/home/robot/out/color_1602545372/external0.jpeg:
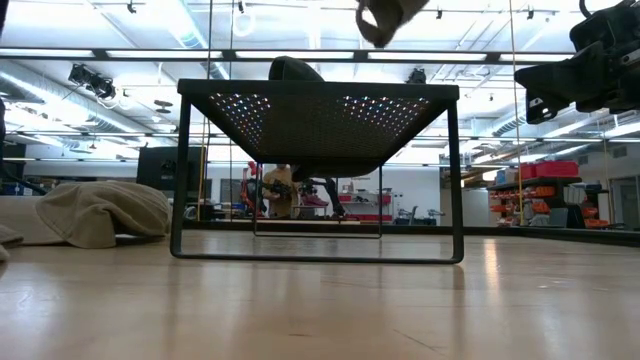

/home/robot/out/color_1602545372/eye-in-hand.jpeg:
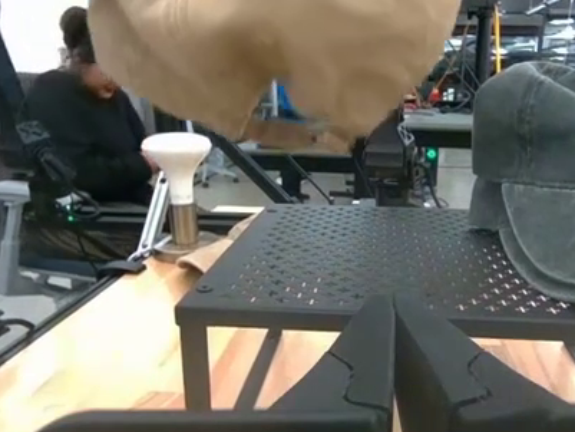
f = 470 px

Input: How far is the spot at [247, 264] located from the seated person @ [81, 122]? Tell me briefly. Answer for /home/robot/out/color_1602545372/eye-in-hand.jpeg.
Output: Straight line: 763 millimeters.
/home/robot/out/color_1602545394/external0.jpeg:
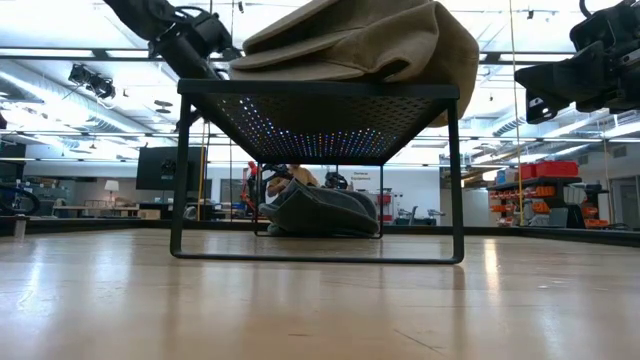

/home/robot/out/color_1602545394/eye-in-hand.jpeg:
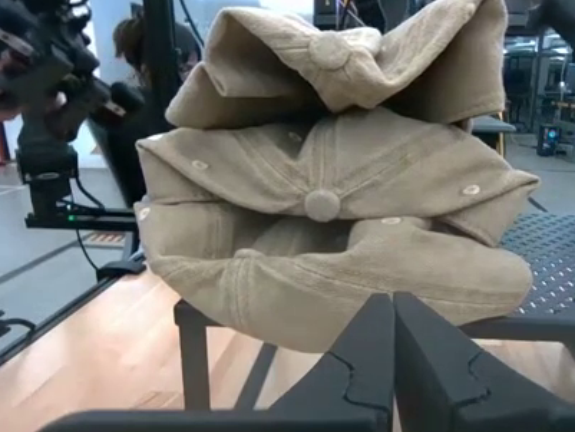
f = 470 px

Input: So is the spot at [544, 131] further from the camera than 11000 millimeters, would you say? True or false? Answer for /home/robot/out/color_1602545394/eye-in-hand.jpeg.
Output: False.
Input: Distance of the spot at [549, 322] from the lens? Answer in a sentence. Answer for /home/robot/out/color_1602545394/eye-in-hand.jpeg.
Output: The spot at [549, 322] sits about 213 millimeters away.
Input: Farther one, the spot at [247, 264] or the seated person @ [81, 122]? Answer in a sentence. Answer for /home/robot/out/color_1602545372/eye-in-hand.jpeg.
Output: That would be the seated person @ [81, 122].
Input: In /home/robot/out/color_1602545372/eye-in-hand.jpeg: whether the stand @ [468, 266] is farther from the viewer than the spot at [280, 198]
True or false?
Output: False.
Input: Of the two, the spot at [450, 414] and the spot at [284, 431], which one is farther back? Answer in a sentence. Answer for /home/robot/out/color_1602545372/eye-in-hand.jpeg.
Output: The spot at [450, 414] is farther.
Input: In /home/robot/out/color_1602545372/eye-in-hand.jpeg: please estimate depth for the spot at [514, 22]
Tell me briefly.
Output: Close to 4582 millimeters.
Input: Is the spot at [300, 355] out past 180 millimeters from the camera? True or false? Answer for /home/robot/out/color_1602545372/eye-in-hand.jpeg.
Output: True.
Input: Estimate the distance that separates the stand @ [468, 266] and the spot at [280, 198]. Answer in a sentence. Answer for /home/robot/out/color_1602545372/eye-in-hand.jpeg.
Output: My estimate is 499 millimeters.
